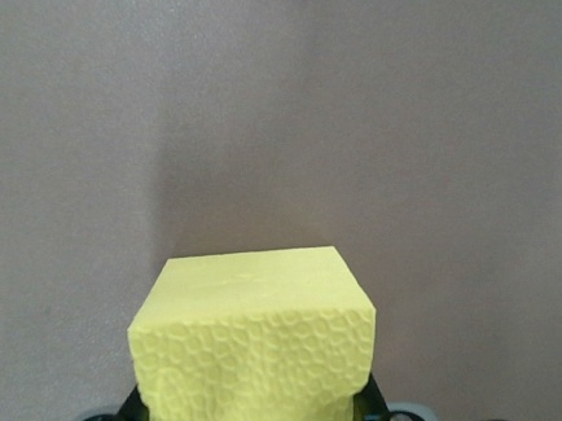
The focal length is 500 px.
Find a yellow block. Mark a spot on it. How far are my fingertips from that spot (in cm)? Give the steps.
Where the fingertips would meet: pixel (260, 375), depth ≈ 16.4 cm
Yellow block: pixel (251, 345), depth ≈ 11.8 cm
Ahead = object depth - fingertip depth = 11.8 - 16.4 = -4.6 cm
Right of the fingertips ≈ 0.1 cm
Down from the fingertips ≈ -2.4 cm
Total distance = √(ahead² + right² + down²) = √((-4.6)² + 0.1² + (-2.4)²) = 5.2 cm
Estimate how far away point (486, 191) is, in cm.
18.8
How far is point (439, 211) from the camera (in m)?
0.187
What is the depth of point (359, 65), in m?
0.180
